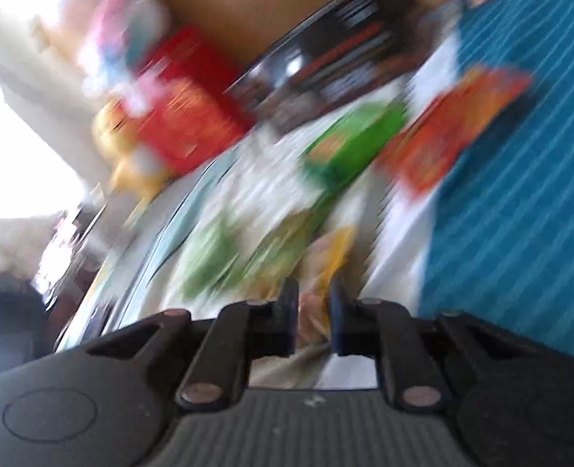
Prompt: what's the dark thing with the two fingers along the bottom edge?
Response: a gripper

Prompt: Checking: how far is the red packet at column 451, row 132 from my camera right now?
Response: 168 mm

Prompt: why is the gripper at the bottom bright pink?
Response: it isn't pink, the gripper is black or dark grey.

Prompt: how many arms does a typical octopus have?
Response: a typical octopus has eight arms.

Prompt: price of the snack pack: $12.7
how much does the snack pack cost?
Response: the snack pack costs $12.7.

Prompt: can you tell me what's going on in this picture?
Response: it's a blurry, tilted view past a dark gripper of colorful packet-like items on a pale surface, with a blue area off to the right.

